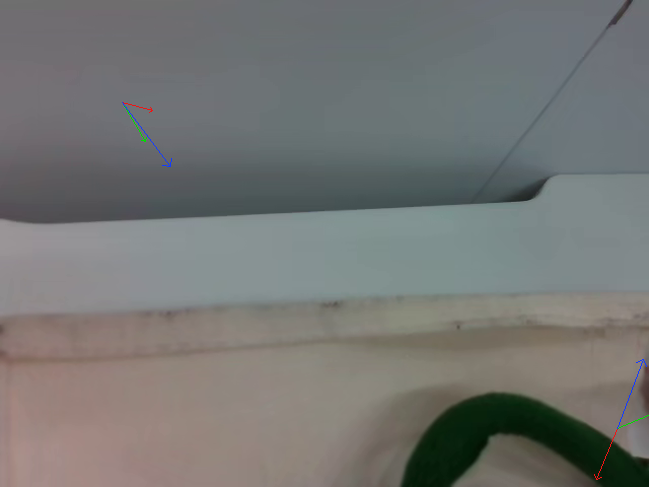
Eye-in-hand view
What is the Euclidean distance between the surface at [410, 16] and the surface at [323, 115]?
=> Roughly 8.6cm in a straight line.
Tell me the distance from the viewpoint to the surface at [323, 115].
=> Depth: 36.5cm.
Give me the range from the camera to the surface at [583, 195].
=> Somewhere near 46.8cm.
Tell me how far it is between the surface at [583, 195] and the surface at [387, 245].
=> approx 16.0cm
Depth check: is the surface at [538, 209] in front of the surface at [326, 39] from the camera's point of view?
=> No
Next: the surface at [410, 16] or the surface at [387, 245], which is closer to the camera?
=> Pretty sure it's the surface at [410, 16].
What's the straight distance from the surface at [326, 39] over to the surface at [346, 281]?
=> It's about 16.6cm.
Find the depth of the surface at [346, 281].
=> Its depth is about 41.5cm.
